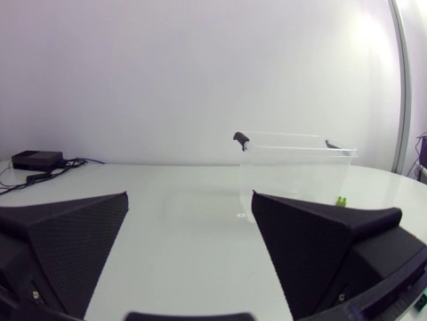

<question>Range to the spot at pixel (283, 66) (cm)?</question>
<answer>74.9 centimetres</answer>
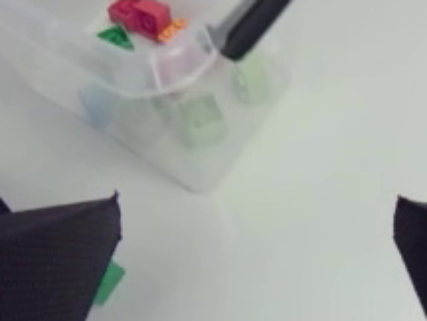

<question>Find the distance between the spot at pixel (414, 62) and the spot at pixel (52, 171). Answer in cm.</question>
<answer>33.7 centimetres</answer>
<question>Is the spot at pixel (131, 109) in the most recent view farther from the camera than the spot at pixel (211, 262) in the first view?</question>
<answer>No</answer>
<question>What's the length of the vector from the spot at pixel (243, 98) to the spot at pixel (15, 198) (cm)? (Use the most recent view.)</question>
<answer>21.7 centimetres</answer>
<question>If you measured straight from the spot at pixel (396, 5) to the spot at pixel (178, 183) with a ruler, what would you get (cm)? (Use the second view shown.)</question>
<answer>28.4 centimetres</answer>
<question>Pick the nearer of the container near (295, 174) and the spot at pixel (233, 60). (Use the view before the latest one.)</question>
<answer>The container near (295, 174)</answer>
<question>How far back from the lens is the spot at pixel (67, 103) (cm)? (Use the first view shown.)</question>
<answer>65.7 centimetres</answer>
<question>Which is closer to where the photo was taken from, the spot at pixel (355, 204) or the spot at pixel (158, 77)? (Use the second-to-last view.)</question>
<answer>The spot at pixel (355, 204)</answer>
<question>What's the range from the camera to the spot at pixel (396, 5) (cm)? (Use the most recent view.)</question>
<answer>41.5 centimetres</answer>
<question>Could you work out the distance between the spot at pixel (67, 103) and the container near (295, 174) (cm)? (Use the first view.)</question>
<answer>86.3 centimetres</answer>
